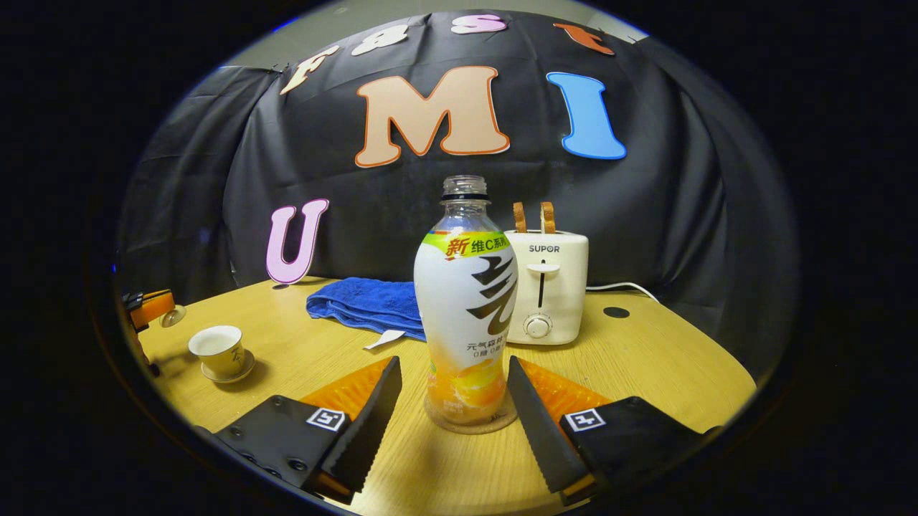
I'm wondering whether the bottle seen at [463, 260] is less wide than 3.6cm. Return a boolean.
False
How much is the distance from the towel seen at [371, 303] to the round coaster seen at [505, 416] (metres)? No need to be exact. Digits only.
0.33
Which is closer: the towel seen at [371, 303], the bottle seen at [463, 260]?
bottle
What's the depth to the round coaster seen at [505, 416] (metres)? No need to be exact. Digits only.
0.16
